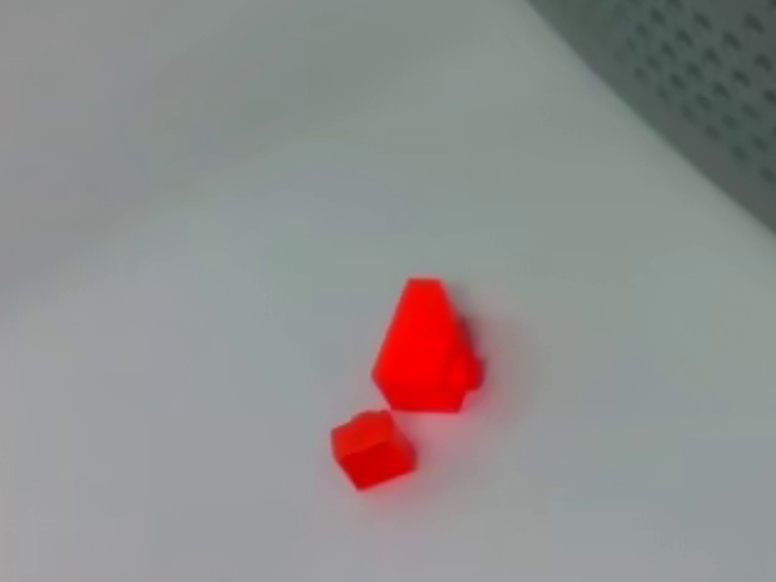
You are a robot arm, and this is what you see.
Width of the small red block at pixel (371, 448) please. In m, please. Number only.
0.017
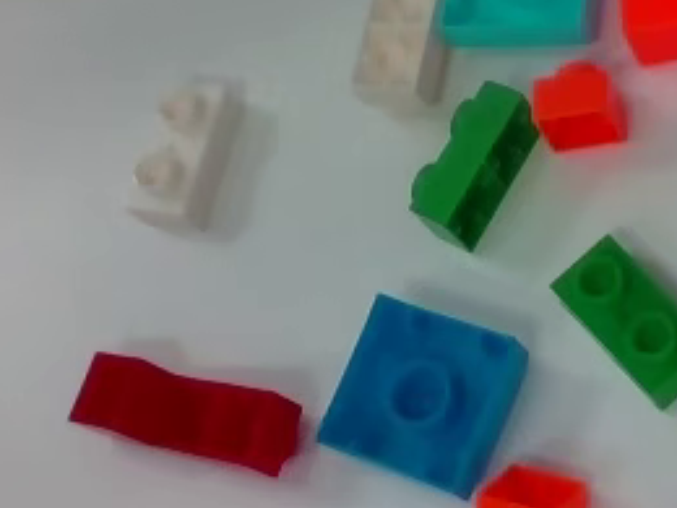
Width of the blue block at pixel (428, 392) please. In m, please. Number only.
0.033
